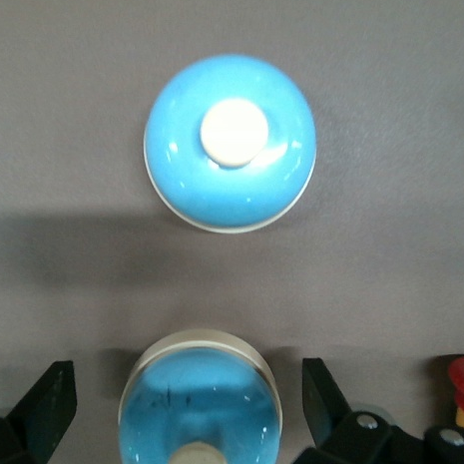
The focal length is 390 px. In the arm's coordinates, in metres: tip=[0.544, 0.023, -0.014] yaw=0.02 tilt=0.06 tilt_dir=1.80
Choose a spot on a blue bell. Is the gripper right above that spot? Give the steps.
Blue bell: at (200, 398)
Where the gripper would land: (188, 366)
Error right in the image ~ 0.007 m
Error up in the image ~ 0.007 m, ignoring height (the point only appears below the landing spot because of the viewpoint)
Image right, in the arm's axes = (cos(yaw), sin(yaw)) = (cos(0.02), sin(0.02)) = (1.000, 0.020)
Image up, in the arm's axes = (-sin(yaw), cos(yaw)) = (-0.020, 1.000)
Move = error right * image right + error up * image up = 0.007 * (1.000, 0.020) + 0.007 * (-0.020, 1.000) = (0.007, 0.007) m
Goal = tip + move = (0.544, 0.023) + (0.007, 0.007) = (0.551, 0.030) m
Distance to move = sqrt(0.007**2 + 0.007**2) = 0.010 m
Lined up (within 0.02 m)? 0.010 < 0.02, so yes
